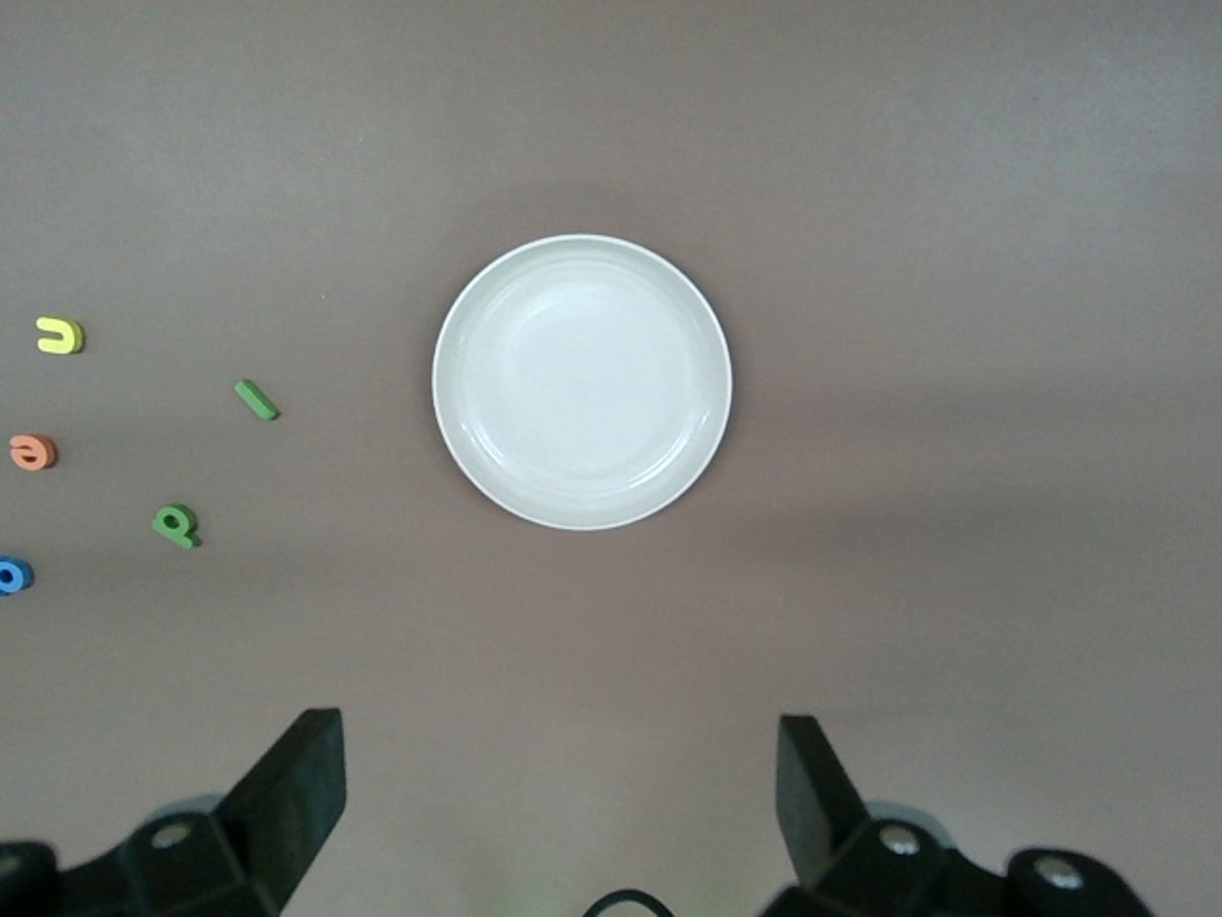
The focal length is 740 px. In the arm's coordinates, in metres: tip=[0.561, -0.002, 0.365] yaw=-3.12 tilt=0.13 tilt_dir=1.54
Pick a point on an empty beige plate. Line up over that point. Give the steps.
Empty beige plate: at (583, 383)
Going straight down, the gripper lands at: (598, 421)
Gap right in the picture ≈ -0.009 m
Gap up in the picture ≈ 0.027 m
Picture right, in the arm's axes = (cos(yaw), sin(yaw)) = (cos(-3.12), sin(-3.12)) = (-1.000, -0.022)
Picture up, in the arm's axes = (-sin(yaw), cos(yaw)) = (0.022, -1.000)
Move = gap right × picture right + gap up × picture up = -0.009 × (-1.000, -0.022) + 0.027 × (0.022, -1.000) = (0.010, -0.027) m
Target = tip + move = (0.561, -0.002) + (0.010, -0.027) = (0.571, -0.029) m
Length of the move = √(0.010² + (-0.027)²) = 0.029 m
Lined up before moving (within 0.02 m)? 0.029 ≥ 0.02, so no
